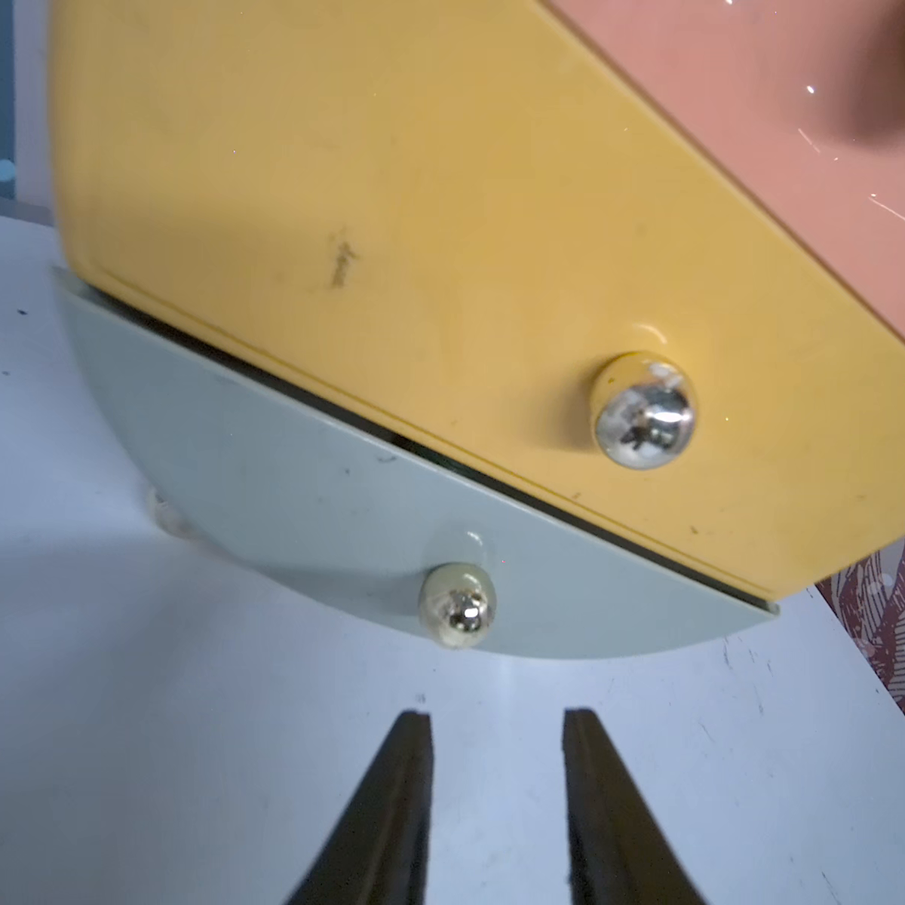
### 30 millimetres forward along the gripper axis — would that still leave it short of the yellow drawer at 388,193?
no

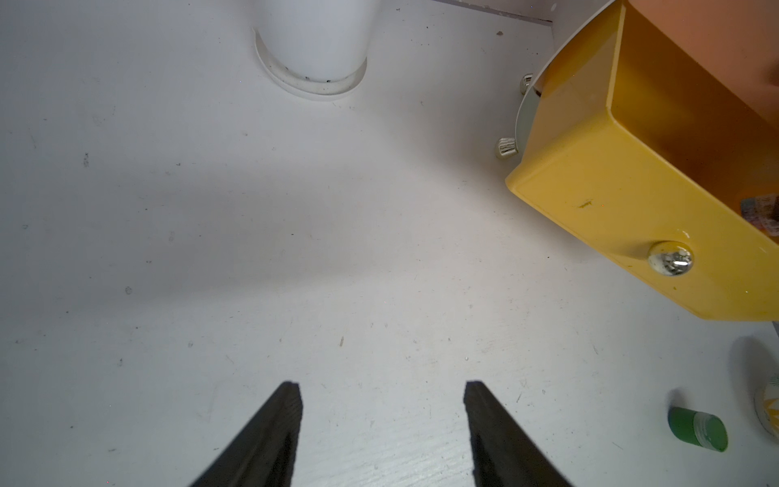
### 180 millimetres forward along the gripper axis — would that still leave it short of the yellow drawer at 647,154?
no

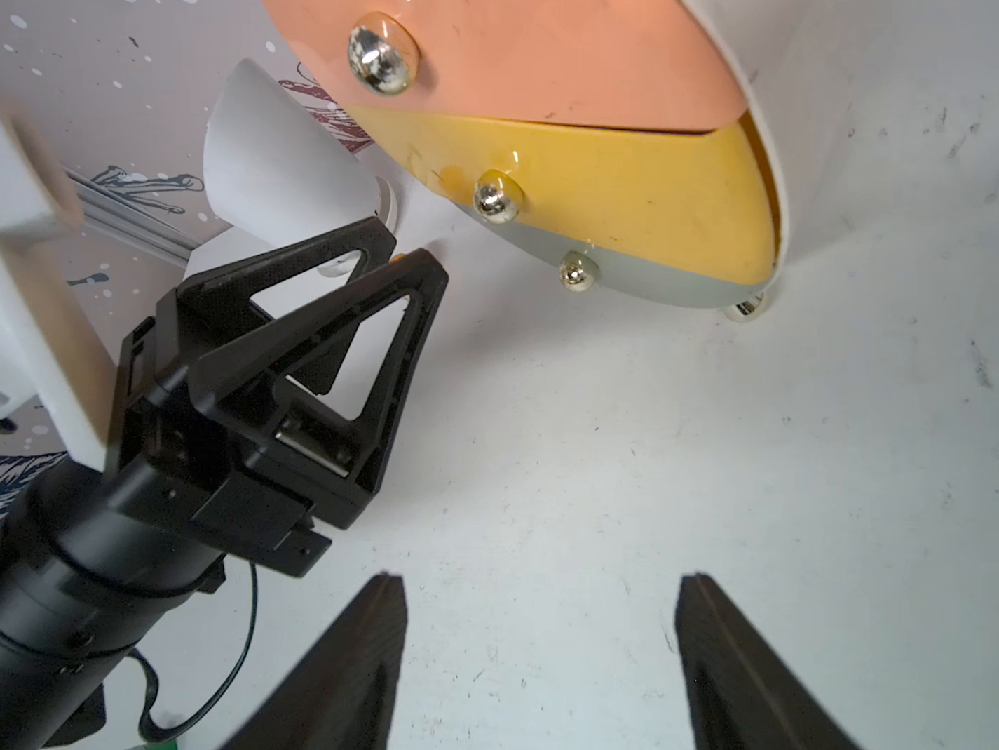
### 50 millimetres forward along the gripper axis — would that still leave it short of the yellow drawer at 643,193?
yes

